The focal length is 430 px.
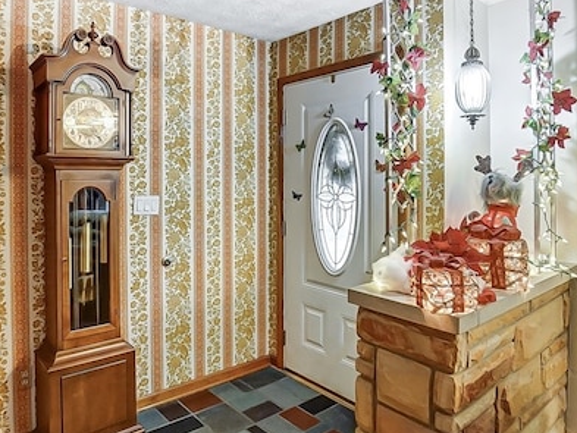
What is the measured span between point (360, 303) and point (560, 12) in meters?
1.67

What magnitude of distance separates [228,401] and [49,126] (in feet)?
5.97

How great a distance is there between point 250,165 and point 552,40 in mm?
1792

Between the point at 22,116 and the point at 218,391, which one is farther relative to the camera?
the point at 218,391

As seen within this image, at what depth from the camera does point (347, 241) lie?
2593 millimetres

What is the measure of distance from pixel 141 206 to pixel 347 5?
1.60m

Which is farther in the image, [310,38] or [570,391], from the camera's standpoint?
[310,38]

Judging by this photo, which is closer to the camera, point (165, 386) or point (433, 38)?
point (433, 38)

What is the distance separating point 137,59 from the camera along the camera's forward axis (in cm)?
231

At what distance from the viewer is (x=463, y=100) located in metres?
1.92

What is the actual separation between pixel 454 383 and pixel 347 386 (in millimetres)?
1336

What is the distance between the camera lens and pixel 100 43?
1876mm

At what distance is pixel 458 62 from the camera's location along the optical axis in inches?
84.4

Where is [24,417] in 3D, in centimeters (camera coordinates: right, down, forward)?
(-130, 98, 206)

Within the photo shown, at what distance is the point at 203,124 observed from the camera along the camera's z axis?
2.60 metres

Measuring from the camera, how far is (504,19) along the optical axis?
226 centimetres

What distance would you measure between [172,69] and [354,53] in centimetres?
107

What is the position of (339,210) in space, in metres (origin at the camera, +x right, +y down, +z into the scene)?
(0.30, -0.04, 2.62)

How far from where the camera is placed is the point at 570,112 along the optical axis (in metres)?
2.09

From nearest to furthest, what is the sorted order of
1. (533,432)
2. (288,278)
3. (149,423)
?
(533,432) < (149,423) < (288,278)

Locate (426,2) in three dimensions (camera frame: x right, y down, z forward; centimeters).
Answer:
(68, -107, 211)

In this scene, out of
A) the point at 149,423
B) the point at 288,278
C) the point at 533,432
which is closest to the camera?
the point at 533,432

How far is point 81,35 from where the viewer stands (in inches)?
71.1
